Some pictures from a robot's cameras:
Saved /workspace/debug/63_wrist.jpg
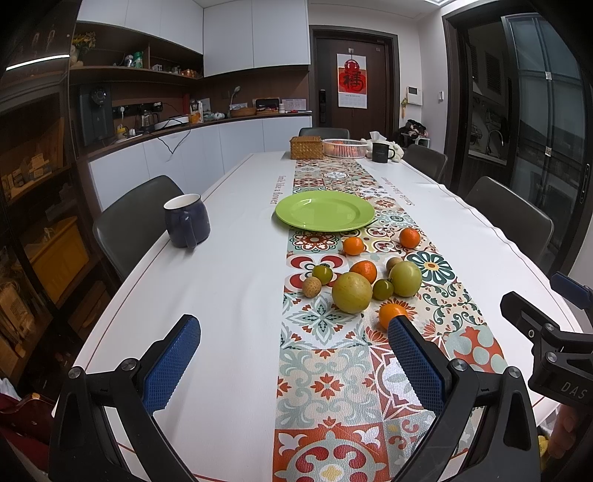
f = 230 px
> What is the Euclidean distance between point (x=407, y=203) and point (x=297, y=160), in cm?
approx. 63.0 centimeters
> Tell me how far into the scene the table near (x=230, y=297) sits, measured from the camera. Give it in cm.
approx. 30.2 centimeters
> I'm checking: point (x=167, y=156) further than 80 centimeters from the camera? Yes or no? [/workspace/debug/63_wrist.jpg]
yes
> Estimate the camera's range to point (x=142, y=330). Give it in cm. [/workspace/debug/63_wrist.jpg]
approx. 24.7 centimeters
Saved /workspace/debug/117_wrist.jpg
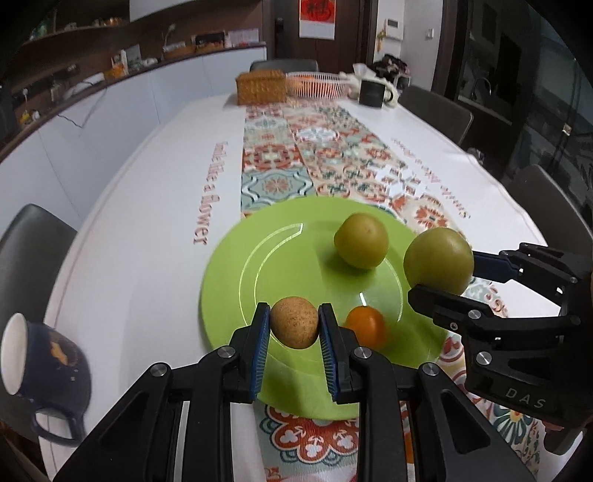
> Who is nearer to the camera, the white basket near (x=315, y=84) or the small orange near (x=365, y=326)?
the small orange
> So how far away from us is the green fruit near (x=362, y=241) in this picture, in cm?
approx. 17.8 centimeters
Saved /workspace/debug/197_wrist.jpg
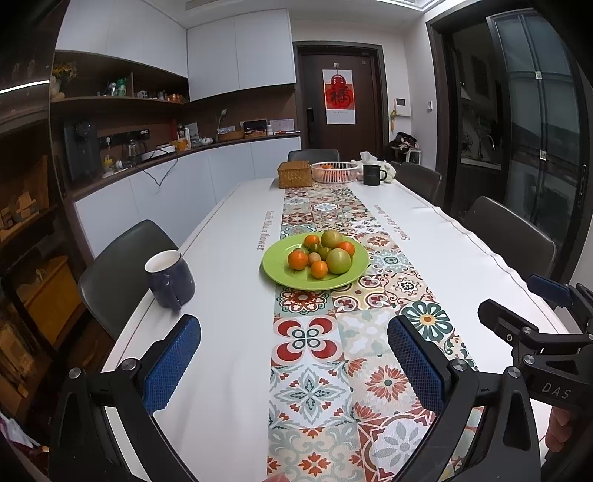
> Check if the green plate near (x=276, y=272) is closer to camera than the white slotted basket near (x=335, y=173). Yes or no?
yes
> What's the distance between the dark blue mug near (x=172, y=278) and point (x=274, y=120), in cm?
approx. 212.6 centimeters
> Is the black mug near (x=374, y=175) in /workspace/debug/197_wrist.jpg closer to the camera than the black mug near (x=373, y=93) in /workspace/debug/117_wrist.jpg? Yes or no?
no
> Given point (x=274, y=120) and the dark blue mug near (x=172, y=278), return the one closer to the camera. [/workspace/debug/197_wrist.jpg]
the dark blue mug near (x=172, y=278)
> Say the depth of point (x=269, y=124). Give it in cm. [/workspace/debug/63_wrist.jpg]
approx. 186.5 centimeters
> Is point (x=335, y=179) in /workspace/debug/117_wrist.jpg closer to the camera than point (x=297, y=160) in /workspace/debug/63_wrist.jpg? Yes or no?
yes
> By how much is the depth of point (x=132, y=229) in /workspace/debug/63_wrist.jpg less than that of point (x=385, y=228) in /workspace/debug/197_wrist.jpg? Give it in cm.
17.2 centimeters
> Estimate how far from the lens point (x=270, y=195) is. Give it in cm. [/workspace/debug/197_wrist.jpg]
approx. 97.2 centimeters
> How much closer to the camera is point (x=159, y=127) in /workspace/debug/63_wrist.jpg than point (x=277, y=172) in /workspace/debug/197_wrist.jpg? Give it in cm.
89.3 centimeters
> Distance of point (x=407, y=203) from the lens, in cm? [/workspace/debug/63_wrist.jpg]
approx. 56.8 centimeters
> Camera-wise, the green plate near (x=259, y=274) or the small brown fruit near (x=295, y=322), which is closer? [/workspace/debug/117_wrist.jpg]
the small brown fruit
